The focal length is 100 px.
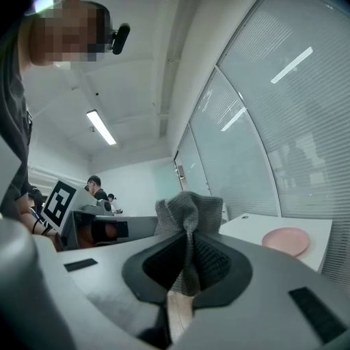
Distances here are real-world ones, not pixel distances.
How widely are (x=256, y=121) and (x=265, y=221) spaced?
791mm

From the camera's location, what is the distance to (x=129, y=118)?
2.67 metres

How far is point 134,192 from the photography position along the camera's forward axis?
11.071 feet

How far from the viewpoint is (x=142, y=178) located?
3498mm

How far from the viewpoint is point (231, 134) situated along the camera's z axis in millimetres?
912

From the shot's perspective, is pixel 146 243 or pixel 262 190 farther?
pixel 262 190

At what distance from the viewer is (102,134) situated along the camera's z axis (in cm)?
218.7

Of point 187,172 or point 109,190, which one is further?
point 109,190

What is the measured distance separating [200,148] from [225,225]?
1246 millimetres

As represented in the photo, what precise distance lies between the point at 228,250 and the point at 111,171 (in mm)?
4098

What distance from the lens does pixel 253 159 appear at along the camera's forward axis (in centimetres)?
72.2

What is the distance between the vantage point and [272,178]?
56.5cm

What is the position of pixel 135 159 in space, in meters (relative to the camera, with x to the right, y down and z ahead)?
(-1.397, -0.542, 3.622)

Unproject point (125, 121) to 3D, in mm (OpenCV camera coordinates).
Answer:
(-1444, -1513, 2706)

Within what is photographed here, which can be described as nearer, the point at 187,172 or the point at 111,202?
the point at 187,172

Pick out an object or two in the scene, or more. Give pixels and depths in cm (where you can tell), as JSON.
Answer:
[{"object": "plate", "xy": [286, 240]}, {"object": "grey knitted cloth", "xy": [187, 208], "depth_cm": 10.9}]

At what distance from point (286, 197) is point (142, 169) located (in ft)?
11.95

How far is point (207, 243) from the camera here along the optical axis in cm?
7.3
